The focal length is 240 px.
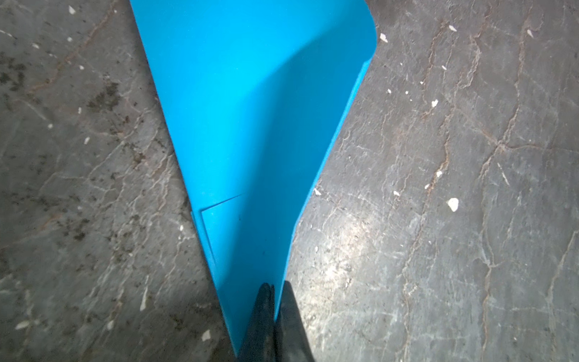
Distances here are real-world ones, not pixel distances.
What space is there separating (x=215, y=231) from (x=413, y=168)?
106 mm

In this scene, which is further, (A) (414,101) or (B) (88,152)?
(A) (414,101)

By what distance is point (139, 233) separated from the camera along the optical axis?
8.9 centimetres

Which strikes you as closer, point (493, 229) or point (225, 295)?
point (225, 295)

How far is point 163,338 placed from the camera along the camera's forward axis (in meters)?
0.09

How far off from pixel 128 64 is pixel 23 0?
0.05m

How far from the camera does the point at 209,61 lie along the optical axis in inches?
3.93

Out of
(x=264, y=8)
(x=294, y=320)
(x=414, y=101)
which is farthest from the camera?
(x=414, y=101)

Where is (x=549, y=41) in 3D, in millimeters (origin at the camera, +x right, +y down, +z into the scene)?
(205, -103, 194)

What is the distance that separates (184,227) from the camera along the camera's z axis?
0.310ft

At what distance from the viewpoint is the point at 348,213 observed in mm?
118

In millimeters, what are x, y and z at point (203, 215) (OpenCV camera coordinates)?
(-34, 12, 95)

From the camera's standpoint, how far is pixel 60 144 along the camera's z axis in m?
0.09

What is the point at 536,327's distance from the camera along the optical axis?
144mm

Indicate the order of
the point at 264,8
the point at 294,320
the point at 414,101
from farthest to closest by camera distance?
the point at 414,101 > the point at 264,8 > the point at 294,320

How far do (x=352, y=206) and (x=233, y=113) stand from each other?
0.226 ft

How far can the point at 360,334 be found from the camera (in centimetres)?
11.2

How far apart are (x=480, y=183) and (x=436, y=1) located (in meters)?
0.12

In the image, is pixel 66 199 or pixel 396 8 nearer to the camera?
pixel 66 199

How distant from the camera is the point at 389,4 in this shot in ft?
0.48

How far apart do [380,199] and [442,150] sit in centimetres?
5.2

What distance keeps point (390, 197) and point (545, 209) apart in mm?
114

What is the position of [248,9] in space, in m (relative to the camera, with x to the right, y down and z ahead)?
(-0.019, -0.074, 0.105)
